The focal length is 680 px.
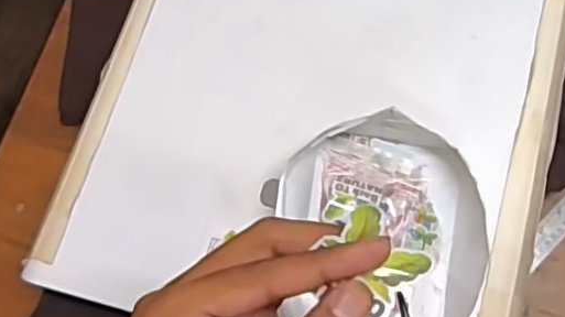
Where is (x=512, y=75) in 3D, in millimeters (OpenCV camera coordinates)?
(205, -73, 586)

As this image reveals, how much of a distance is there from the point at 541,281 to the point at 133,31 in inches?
18.87

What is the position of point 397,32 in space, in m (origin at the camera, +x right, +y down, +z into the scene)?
(0.107, -0.118, 0.623)

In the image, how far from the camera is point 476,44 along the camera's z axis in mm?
600

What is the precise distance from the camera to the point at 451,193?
559mm

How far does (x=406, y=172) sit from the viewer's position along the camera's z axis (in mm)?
568

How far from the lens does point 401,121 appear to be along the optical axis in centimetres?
53.9

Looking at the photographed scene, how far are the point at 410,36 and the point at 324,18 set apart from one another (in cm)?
8.4

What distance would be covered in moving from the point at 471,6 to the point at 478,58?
51 mm

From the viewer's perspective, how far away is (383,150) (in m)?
0.574

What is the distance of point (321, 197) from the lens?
565mm

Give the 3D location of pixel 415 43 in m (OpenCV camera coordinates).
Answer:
(0.124, -0.107, 0.617)

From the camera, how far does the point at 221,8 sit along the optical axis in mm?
642

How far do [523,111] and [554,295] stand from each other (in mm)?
228

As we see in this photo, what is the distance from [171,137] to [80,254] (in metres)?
0.123

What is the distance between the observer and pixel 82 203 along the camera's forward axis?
0.605 metres

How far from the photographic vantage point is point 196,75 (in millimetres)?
634

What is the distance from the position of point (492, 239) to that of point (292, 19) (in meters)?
0.271
